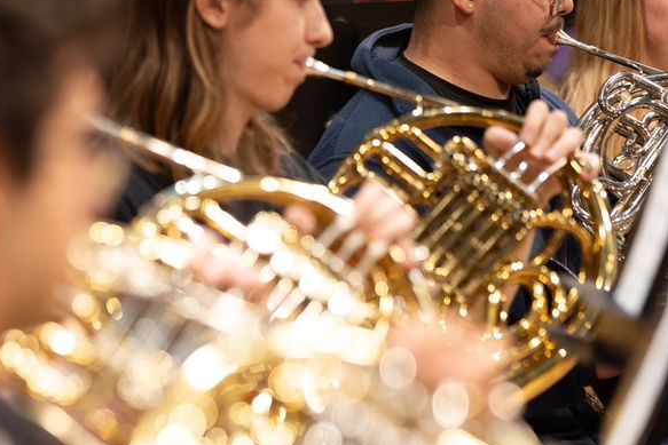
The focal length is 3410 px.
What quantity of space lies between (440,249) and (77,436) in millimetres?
1789

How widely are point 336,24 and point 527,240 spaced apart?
2130 mm

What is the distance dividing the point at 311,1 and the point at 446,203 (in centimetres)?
36

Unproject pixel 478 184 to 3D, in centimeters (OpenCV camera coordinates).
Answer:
(19, -5, 448)

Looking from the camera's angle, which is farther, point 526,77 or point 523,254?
point 526,77

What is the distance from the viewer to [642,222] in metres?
3.38

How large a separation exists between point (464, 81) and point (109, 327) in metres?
3.01

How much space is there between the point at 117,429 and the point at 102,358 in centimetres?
8

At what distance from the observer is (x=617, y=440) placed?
94.7 inches

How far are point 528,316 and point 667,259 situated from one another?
1.39m

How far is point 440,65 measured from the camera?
596 cm

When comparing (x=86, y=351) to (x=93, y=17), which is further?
(x=86, y=351)

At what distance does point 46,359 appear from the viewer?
3.06m

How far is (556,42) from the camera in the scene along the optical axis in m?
5.97

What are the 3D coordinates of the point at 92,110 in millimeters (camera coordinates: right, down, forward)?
(-173, -80, 2432)

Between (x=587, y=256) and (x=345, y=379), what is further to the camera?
(x=587, y=256)

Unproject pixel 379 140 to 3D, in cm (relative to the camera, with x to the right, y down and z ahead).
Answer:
(6, -11, 462)

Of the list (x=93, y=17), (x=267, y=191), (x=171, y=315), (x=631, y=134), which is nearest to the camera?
(x=93, y=17)

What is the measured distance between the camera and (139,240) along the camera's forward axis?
3343mm

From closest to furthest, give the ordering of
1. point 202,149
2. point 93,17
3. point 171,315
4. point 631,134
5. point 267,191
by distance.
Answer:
point 93,17 < point 171,315 < point 267,191 < point 202,149 < point 631,134

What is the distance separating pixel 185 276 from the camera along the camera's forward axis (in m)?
3.32

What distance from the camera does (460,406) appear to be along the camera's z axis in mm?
2430

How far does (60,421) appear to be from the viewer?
270 cm
